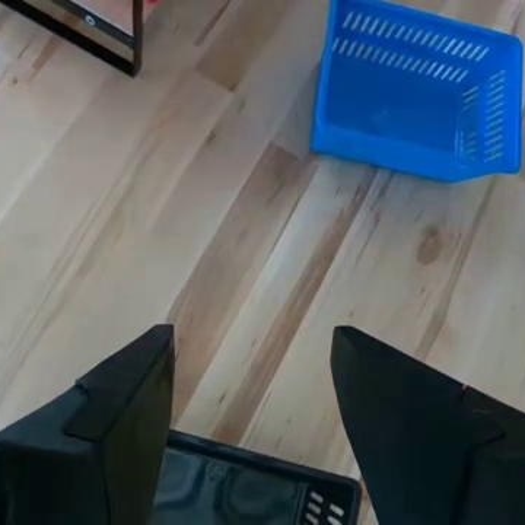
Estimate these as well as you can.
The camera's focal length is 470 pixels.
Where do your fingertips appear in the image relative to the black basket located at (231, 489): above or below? above
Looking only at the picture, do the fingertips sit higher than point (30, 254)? no
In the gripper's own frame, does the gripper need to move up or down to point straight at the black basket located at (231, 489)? down
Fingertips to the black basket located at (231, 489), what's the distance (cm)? 24.1 centimetres
